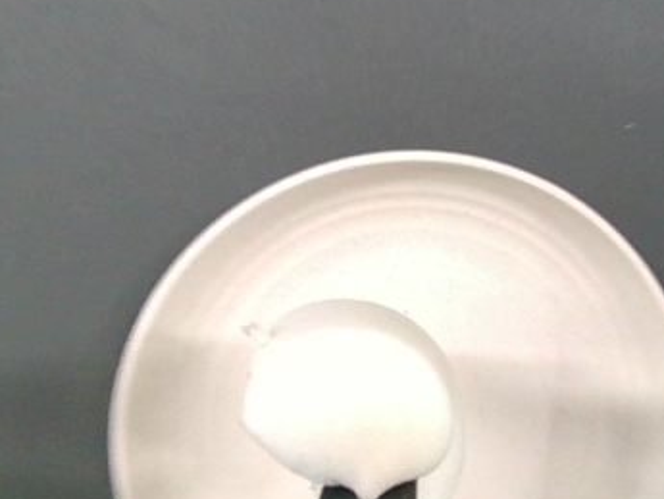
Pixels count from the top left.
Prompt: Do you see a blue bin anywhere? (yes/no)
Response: No.

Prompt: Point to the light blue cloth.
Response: I don't see a light blue cloth.

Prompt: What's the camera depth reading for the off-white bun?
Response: Looks like 15.9 cm.

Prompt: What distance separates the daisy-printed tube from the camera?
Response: This photo doesn't show any daisy-printed tube.

